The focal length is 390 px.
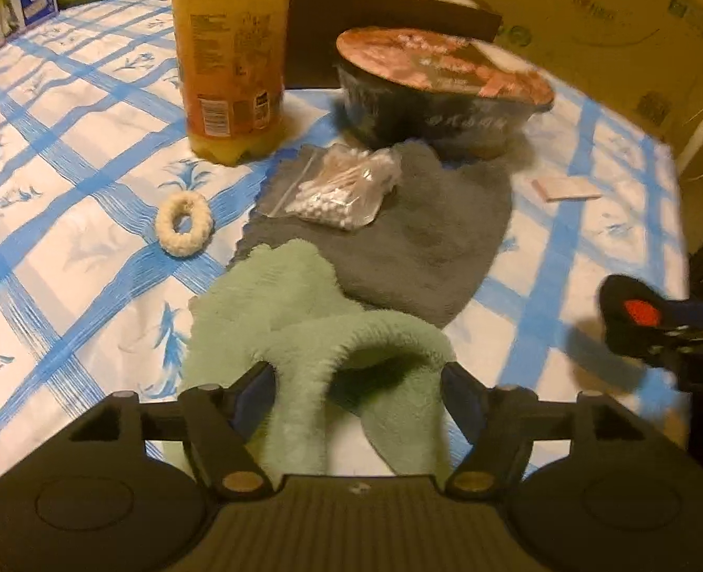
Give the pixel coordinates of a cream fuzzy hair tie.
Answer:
(183, 223)

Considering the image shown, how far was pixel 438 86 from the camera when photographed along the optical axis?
253 millimetres

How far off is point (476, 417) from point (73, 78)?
55.6 centimetres

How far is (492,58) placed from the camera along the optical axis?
31.7 centimetres

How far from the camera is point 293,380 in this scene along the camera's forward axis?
126 mm

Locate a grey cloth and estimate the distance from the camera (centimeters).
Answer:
(423, 241), 25.9 centimeters

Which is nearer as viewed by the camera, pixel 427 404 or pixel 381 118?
pixel 427 404

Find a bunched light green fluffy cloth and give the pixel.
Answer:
(286, 320)

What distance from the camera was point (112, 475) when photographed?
0.054m

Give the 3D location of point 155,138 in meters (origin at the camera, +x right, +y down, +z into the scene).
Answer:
(-0.178, -0.132, 0.305)

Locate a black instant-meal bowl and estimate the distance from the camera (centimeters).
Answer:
(438, 94), 25.3 centimeters

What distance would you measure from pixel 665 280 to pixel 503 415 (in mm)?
360

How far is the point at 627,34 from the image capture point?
0.399m

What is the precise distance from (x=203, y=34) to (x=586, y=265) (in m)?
0.349

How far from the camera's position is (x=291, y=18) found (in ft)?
0.990

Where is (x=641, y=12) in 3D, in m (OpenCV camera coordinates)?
(0.438, -0.409, 0.356)

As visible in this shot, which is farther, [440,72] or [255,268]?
[440,72]

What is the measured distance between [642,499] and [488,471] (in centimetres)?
2.9

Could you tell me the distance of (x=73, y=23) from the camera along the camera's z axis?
0.475 meters

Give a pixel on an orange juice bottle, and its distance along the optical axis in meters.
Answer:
(233, 47), 0.218 meters

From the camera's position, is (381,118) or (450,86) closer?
(450,86)

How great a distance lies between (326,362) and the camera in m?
0.125
